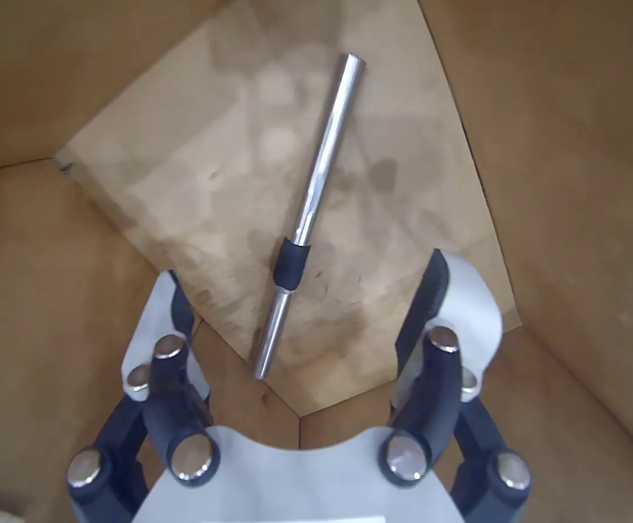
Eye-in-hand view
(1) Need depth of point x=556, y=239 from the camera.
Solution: Approx. 13.7 cm.
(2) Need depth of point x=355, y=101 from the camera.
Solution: Approx. 15.6 cm.
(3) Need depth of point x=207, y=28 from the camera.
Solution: Approx. 13.5 cm.
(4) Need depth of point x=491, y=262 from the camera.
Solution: Approx. 21.3 cm.
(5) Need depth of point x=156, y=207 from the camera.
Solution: Approx. 18.0 cm.
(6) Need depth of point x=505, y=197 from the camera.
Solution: Approx. 16.3 cm.
